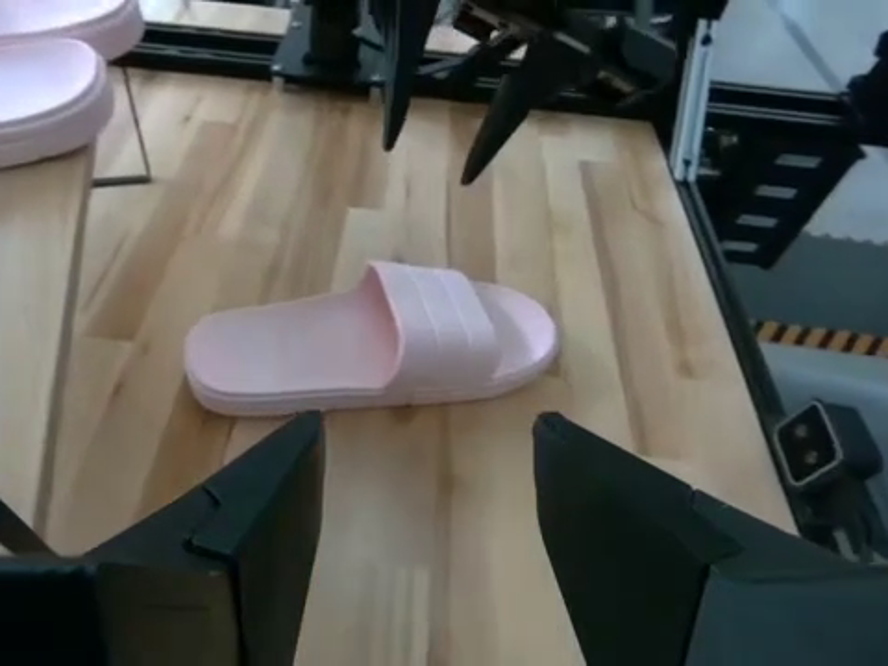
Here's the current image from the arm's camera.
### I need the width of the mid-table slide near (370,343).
Probably around 9.9 centimetres.

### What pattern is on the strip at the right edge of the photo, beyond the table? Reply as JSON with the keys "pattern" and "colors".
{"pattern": "diagonal stripes", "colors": ["orange", "black"]}

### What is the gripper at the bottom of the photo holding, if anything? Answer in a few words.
Nothing, its jaws are open.

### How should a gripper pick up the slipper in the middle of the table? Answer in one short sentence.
Close the jaws gently on the slipper's strap or side edges, since it looks soft and could bend.

